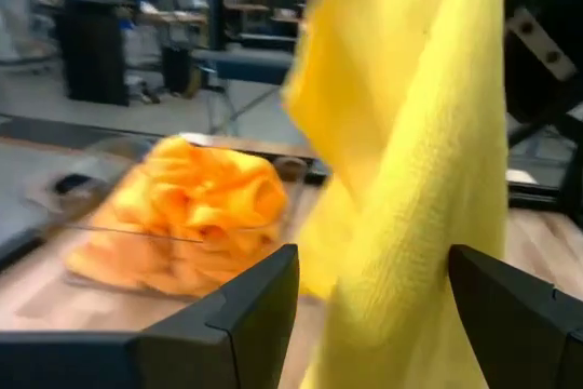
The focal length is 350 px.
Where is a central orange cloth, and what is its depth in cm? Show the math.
Position in the image: (186, 223)
Edges: (107, 201), (272, 243)
Span in the image = √((272 - 107)² + (243 - 201)²) = 170 px
Actual span ≈ 16.1 cm
Depth = focal length × actual span / span in the image = 350 × 16.1 / 170 = 33.1 cm
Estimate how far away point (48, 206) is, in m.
0.442
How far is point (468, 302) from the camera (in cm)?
9.3
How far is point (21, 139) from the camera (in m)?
2.650
